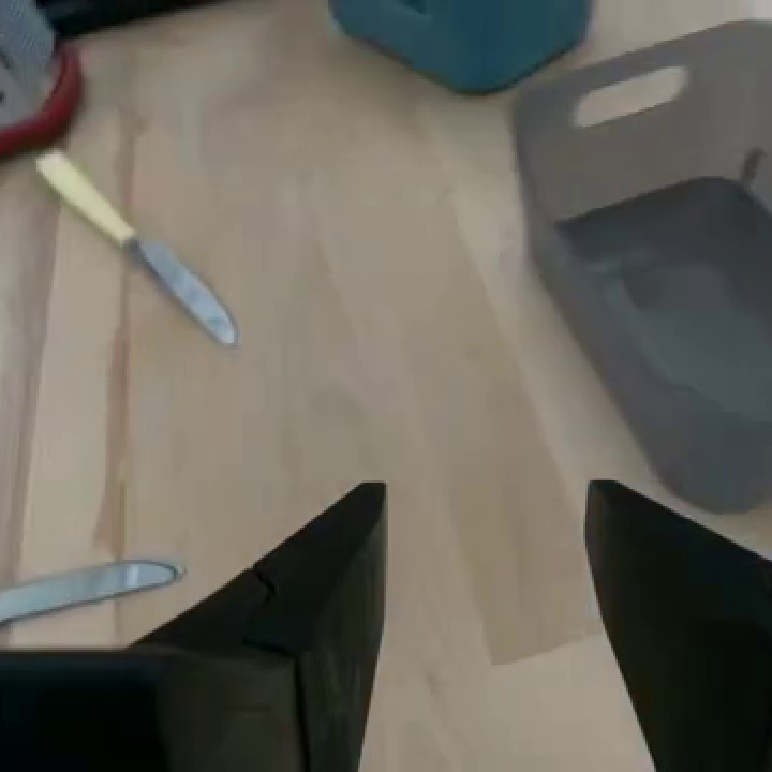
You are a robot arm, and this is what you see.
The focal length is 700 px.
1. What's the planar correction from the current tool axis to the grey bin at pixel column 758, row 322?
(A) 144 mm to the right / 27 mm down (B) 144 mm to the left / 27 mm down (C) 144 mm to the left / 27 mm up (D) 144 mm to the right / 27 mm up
A
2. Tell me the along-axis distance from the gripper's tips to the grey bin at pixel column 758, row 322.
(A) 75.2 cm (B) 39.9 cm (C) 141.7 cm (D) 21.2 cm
D
